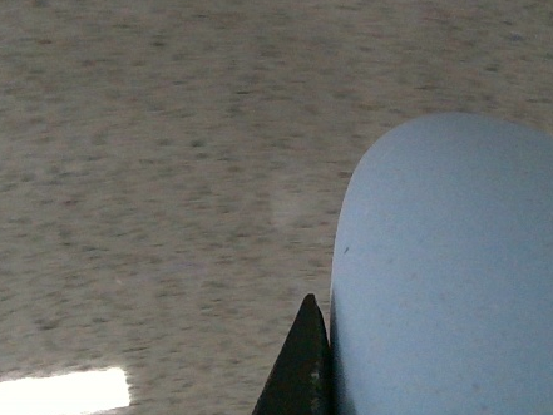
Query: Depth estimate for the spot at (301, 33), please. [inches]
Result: Approximately 7.5 in.
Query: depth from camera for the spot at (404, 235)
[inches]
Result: Approximately 3.3 in.
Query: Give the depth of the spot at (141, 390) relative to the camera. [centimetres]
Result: Approximately 20.0 cm.
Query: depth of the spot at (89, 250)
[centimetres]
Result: Approximately 19.2 cm.
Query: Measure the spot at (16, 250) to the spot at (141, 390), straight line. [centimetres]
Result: Approximately 7.3 cm.
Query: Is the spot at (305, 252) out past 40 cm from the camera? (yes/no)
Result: No.
